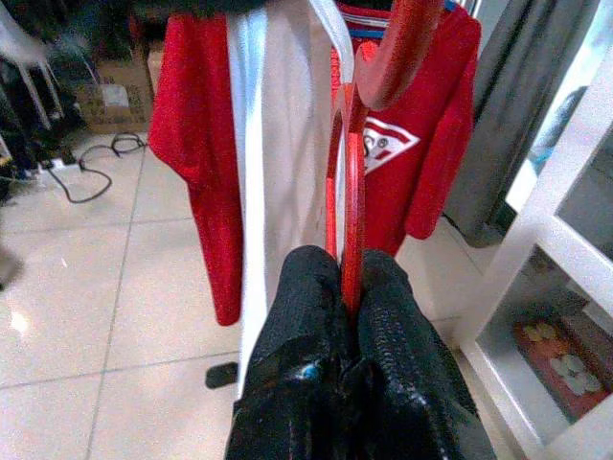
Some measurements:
Operator: What is the depth value of the spot at pixel [494, 380], in millimeters?
Robot: 861 millimeters
Operator: Tell me: the spot at pixel [510, 181] or the spot at pixel [106, 361], which is nearer the camera?
Robot: the spot at pixel [106, 361]
Operator: Who's farther from the camera here, the spot at pixel [436, 196] or the spot at pixel [588, 28]?
Robot: the spot at pixel [588, 28]
Operator: Is the camera more than 500 millimeters away from the spot at pixel [458, 320]?
Robot: yes
Operator: I need to know: is the spot at pixel [248, 374] over 100 millimeters from the camera?
Robot: no
